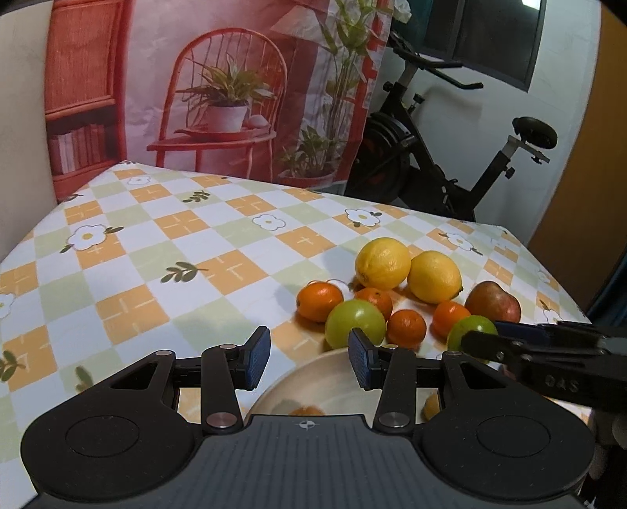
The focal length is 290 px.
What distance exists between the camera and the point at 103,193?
0.37m

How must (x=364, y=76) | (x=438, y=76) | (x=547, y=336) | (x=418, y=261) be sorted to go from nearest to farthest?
(x=547, y=336) → (x=418, y=261) → (x=364, y=76) → (x=438, y=76)

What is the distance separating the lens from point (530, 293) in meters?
0.38

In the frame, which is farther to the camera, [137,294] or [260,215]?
[260,215]

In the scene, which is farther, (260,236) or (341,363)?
(260,236)

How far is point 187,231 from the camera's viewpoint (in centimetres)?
33.2

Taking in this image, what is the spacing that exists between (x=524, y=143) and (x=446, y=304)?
1.08 meters

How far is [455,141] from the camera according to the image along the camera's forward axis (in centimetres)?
128.9

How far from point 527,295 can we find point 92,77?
982 millimetres

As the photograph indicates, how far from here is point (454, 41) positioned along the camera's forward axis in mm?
1144

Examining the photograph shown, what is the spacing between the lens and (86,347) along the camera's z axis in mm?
179

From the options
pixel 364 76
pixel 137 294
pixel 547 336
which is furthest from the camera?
pixel 364 76

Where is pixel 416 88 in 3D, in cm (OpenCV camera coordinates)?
(60.3, -98.5, 133.6)

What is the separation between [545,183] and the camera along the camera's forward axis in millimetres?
1024

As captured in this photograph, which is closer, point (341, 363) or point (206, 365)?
point (206, 365)

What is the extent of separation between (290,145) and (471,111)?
965mm

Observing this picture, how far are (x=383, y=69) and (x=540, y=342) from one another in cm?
146.8

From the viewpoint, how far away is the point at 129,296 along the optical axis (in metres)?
0.23

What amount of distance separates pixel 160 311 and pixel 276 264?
0.14 meters

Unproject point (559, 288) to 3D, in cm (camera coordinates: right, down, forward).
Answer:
(49.2, 4.6, 41.6)

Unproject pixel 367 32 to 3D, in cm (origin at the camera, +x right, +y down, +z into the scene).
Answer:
(24.7, -96.3, 91.0)

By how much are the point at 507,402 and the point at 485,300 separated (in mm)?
236

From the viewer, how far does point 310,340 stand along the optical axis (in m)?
0.24
